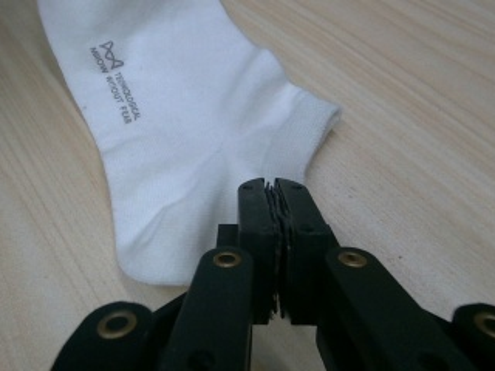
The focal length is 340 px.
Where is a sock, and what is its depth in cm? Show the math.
Pixel: (201, 119)
Edges: (98, 146), (291, 85)
Size in the image = √((291 - 98)² + (146 - 85)²) = 202 px
Real size ≈ 7.7 cm
Depth = focal length × real size / size in the image = 340 × 7.7 / 202 = 13.0 cm
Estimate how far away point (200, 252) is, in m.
0.092
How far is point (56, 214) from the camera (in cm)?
12.4
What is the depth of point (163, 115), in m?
0.126
